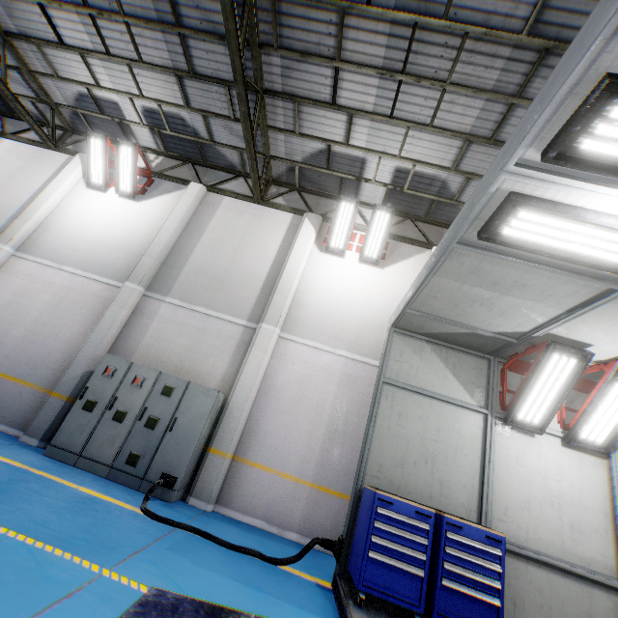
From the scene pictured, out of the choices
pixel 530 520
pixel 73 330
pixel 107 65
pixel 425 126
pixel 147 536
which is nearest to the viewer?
pixel 147 536

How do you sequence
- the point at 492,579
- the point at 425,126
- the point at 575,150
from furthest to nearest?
the point at 425,126
the point at 492,579
the point at 575,150

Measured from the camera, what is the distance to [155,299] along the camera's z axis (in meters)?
8.34

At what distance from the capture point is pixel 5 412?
7.03m

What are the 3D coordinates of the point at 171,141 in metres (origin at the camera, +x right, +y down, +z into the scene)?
(-4.56, -5.55, 10.24)

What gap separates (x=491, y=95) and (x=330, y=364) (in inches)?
267

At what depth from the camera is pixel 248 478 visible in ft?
21.7

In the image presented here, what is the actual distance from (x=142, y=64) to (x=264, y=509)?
11.2m

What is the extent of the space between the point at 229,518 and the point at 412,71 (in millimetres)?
9973

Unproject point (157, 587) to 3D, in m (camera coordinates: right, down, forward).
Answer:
(-1.45, 2.68, 2.97)

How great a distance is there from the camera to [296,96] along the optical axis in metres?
7.68

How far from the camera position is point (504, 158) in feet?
8.96

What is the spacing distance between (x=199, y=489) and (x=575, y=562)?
6406mm

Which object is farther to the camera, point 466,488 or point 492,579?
point 466,488

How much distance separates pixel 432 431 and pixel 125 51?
11490 mm

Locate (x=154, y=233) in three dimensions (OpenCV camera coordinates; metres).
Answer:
(-4.63, -2.28, 9.28)

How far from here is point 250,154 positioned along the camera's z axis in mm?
8242

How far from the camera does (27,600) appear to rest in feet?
7.48

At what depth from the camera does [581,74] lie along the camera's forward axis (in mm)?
2059

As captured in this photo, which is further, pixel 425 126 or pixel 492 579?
pixel 425 126

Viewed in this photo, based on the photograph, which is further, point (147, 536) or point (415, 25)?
point (415, 25)

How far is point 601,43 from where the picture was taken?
73.7 inches

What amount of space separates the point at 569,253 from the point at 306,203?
781 centimetres
